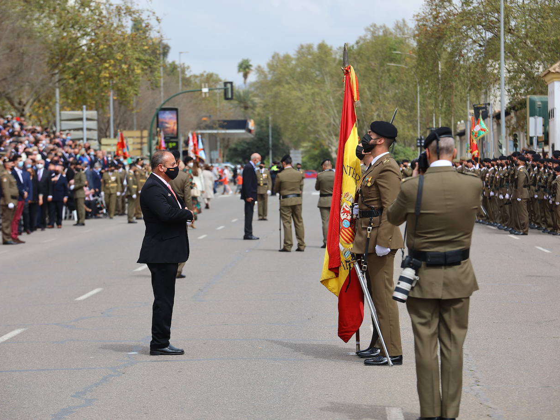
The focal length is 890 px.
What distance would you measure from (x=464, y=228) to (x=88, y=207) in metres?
28.5

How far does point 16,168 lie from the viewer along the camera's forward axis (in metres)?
23.2

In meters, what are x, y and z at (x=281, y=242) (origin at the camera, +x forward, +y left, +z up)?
(21.70, -0.04, -0.79)

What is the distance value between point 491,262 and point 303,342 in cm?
816

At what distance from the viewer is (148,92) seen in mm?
78479

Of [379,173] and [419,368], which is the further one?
[379,173]

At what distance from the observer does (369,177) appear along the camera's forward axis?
26.2ft

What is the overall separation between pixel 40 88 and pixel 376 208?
135 feet

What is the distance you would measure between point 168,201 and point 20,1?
38175 millimetres

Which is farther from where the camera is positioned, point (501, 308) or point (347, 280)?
point (501, 308)

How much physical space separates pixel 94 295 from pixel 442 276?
788 centimetres

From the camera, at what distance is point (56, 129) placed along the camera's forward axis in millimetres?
52809

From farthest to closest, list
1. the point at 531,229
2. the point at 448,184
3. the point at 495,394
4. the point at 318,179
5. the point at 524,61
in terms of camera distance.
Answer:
the point at 524,61 → the point at 531,229 → the point at 318,179 → the point at 495,394 → the point at 448,184

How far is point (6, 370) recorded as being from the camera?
7.96 meters

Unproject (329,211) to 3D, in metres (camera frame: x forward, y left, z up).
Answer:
(19.73, -1.08, -0.04)

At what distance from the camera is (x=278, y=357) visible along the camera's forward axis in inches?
328

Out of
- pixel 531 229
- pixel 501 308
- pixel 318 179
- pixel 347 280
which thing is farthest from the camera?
pixel 531 229

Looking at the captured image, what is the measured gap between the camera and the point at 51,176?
2679cm

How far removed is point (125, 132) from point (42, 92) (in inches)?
198

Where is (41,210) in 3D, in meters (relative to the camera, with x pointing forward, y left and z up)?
(27.10, 7.26, -0.01)

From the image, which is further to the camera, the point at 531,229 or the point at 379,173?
the point at 531,229

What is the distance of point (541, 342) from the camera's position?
8.88m

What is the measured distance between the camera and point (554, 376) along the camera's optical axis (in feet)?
24.3
